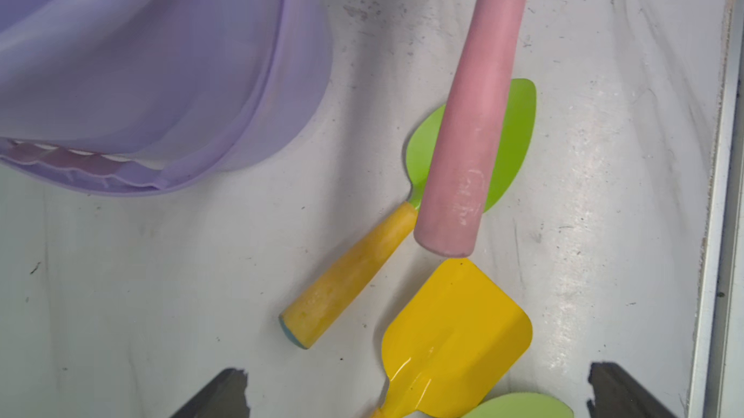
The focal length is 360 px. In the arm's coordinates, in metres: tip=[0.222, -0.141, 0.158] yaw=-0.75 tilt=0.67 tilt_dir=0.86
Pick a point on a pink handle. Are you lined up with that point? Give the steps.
Pink handle: at (475, 107)
Where the gripper would land, going straight down: (404, 303)
Offset right in the picture ≈ 0.028 m
Offset up in the picture ≈ 0.080 m
Picture right, in the arm's axes = (cos(yaw), sin(yaw)) = (cos(-0.75), sin(-0.75)) = (0.732, -0.682)
Picture up, in the arm's axes = (-sin(yaw), cos(yaw)) = (0.682, 0.732)
Move = offset right × picture right + offset up × picture up = 0.028 × (0.732, -0.682) + 0.080 × (0.682, 0.732) = (0.075, 0.039) m
Target = tip + move = (0.222, -0.141) + (0.075, 0.039) = (0.297, -0.102) m
Distance to move = √(0.075² + 0.039²) = 0.085 m
Lined up (within 0.02 m)? 0.085 ≥ 0.02, so no
